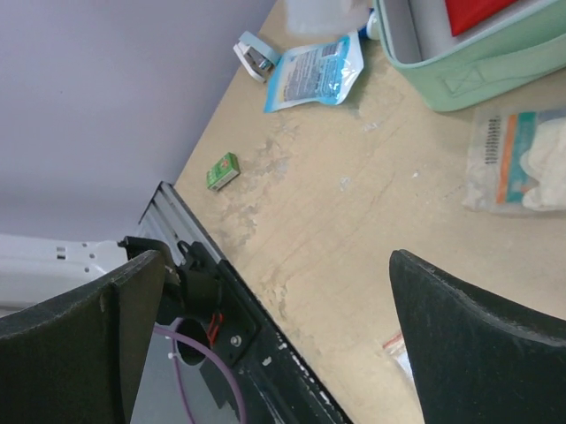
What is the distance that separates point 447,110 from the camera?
36.6cm

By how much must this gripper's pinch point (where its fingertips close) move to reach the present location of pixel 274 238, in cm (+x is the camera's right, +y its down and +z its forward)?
(-0.8, 1.7, 34.4)

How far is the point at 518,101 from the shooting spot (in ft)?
1.09

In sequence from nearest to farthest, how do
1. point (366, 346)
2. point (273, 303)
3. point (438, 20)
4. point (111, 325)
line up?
1. point (111, 325)
2. point (366, 346)
3. point (438, 20)
4. point (273, 303)

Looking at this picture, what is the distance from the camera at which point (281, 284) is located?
46.3 cm

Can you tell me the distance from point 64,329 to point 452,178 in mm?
345

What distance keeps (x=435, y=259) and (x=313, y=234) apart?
0.484ft

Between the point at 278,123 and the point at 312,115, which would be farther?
the point at 278,123

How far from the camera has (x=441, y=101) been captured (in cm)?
35.2

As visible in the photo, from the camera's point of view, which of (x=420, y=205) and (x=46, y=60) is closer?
(x=420, y=205)

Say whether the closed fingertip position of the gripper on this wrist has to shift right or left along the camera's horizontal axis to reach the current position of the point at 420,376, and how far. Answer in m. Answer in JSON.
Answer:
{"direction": "right", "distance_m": 0.045}

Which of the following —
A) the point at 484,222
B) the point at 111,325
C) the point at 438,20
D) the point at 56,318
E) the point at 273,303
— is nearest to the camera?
the point at 56,318

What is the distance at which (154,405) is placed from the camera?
0.56 m

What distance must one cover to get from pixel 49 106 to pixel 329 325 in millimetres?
507

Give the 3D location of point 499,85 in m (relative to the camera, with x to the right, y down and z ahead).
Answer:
(0.182, -0.107, 0.323)

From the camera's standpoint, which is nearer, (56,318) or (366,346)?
(56,318)

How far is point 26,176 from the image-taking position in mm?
591

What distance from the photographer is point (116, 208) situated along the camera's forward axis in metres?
0.70

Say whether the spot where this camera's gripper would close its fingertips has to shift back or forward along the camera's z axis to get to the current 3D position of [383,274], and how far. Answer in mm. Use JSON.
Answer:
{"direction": "forward", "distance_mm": 227}

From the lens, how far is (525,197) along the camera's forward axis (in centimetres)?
30.4

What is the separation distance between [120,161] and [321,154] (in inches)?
14.89

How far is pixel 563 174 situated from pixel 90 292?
1.065ft

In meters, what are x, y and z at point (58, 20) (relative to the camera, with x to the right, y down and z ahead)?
(-0.306, -0.261, 0.520)

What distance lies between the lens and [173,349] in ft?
1.80

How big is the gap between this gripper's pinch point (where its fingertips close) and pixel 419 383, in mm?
66

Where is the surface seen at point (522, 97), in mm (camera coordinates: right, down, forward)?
(206, -98, 330)

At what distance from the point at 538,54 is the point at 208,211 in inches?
18.27
